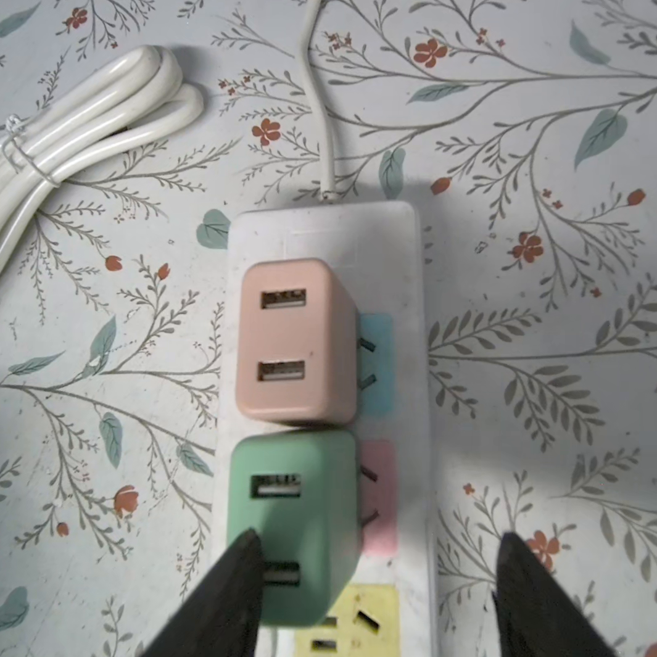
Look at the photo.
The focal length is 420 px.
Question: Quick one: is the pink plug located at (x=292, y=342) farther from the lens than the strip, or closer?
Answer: closer

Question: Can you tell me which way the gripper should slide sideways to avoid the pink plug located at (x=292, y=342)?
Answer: right

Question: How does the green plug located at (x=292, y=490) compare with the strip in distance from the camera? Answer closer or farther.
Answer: closer

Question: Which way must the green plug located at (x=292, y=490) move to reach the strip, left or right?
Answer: right

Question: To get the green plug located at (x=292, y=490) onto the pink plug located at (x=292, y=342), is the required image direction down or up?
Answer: up

